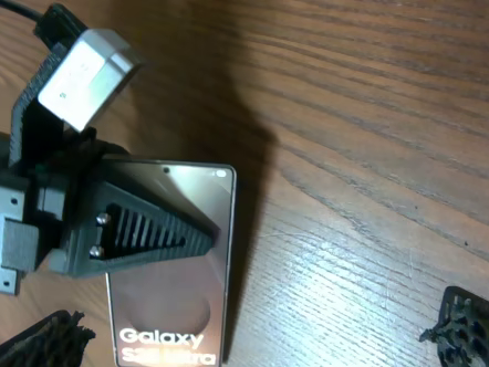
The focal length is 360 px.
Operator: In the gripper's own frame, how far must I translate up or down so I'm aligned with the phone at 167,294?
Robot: Down: 8.2 cm.
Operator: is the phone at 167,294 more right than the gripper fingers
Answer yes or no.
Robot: No.
